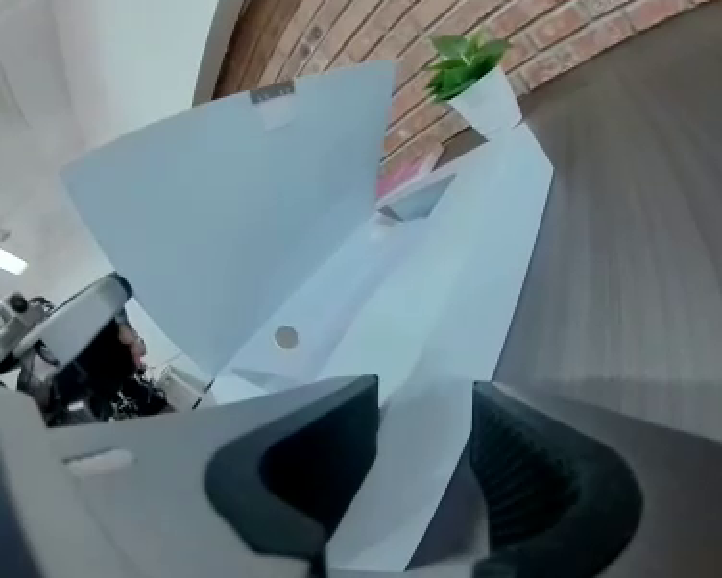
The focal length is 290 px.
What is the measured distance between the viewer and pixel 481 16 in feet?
1.206

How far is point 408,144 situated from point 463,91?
0.374 meters

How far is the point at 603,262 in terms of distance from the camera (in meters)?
0.127

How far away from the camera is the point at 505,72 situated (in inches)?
16.85

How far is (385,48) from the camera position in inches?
20.74

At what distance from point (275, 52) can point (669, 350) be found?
1010 mm

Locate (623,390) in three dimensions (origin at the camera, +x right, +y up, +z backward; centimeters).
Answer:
(10.3, -4.7, -8.7)

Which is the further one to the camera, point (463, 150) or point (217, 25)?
point (217, 25)

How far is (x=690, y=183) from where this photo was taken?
3.69 inches

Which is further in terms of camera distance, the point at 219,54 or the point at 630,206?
the point at 219,54

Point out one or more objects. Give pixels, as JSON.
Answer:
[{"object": "lifted cover", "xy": [240, 214]}, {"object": "back sheet", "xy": [440, 269]}]

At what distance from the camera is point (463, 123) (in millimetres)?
575

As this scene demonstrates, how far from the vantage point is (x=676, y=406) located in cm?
6.6

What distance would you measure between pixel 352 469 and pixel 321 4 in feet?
2.768

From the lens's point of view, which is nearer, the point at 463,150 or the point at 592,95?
the point at 592,95

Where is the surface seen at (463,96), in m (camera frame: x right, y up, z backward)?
(0.146, 0.290, -0.357)

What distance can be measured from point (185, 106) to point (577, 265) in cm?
127.2

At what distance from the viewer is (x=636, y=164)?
13.7 cm
